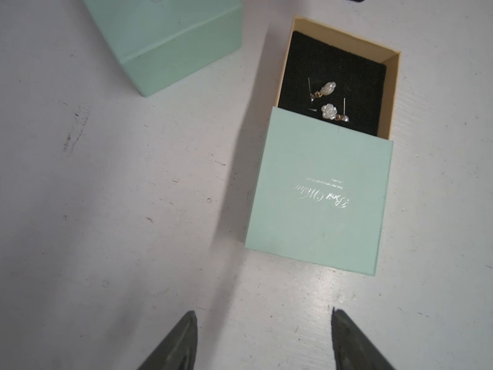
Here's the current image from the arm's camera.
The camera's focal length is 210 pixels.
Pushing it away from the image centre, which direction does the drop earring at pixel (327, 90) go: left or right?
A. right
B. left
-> A
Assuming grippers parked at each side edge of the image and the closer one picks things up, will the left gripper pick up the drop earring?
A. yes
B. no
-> B
